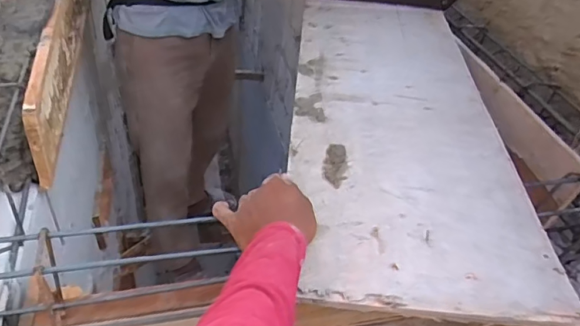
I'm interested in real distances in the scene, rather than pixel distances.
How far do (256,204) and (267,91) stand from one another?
7.842 feet

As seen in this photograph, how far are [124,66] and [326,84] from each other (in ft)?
2.013

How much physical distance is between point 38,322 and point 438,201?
54.7cm

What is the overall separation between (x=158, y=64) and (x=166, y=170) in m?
0.329

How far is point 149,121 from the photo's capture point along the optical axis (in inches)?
48.86

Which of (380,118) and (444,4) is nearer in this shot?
(380,118)

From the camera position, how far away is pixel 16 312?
0.593 metres

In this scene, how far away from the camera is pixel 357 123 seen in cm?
70.6

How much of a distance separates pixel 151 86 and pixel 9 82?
17.28 inches

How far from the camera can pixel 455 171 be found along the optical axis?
25.33 inches

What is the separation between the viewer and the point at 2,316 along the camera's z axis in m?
0.589

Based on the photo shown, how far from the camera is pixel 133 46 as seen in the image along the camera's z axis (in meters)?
1.113

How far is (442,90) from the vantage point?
796 mm

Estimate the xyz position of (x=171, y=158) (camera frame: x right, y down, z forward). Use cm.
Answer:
(-34.2, -1.3, 132.6)

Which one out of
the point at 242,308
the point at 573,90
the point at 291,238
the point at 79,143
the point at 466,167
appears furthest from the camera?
the point at 79,143

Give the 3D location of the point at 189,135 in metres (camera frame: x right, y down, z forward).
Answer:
(-0.293, -0.081, 1.334)

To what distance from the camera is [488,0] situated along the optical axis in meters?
1.096

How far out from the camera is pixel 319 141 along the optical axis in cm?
66.5

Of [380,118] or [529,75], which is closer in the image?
[380,118]

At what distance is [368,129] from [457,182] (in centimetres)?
14.8

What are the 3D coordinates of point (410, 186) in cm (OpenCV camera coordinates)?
(15.9, 3.1, 61.2)

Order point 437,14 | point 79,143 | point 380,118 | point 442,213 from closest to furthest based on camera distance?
point 442,213, point 380,118, point 437,14, point 79,143

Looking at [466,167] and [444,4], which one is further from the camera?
[444,4]
